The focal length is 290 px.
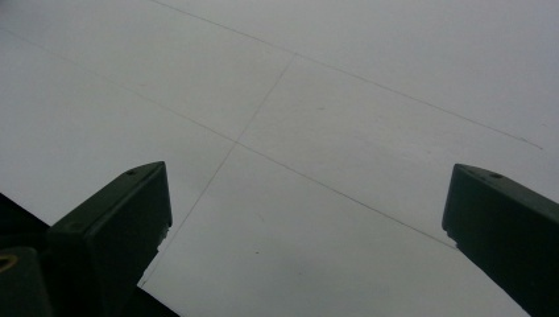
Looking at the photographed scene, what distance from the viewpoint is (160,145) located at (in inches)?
8.27

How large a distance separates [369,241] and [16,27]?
362 mm

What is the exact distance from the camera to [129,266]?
0.070 metres

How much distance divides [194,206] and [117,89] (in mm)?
124

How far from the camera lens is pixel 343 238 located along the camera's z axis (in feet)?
0.585

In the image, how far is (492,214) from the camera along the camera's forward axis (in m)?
0.077

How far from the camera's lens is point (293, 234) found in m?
0.181

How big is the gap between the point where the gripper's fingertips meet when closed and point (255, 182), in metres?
0.087

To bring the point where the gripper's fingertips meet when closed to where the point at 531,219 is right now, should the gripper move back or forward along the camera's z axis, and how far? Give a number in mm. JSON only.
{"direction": "back", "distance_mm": 45}

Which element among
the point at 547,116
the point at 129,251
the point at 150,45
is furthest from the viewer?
the point at 150,45

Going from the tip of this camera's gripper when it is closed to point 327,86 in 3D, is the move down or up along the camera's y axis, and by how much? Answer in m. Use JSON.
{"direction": "up", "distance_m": 0.065}

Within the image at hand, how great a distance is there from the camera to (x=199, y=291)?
0.170 m

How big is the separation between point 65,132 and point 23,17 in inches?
5.92

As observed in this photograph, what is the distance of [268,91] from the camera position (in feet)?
0.735

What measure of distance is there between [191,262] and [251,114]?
111mm

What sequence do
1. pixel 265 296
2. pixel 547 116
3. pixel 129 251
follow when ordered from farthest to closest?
pixel 547 116, pixel 265 296, pixel 129 251

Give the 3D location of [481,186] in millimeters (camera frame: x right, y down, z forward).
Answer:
(58, 8, 80)

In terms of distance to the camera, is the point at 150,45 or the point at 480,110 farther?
the point at 150,45

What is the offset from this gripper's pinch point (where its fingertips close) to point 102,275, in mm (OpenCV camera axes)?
(-46, 16, -53)

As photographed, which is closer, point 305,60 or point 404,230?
point 404,230

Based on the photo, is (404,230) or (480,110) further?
(480,110)

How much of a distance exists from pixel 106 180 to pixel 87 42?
0.141 meters

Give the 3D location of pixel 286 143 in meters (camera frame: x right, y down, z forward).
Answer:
(0.006, -0.011, 0.206)

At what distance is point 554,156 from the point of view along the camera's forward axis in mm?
194

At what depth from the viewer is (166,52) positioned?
24.6cm

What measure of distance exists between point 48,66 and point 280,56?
20.2 cm

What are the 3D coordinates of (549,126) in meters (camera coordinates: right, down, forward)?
(0.193, -0.023, 0.203)
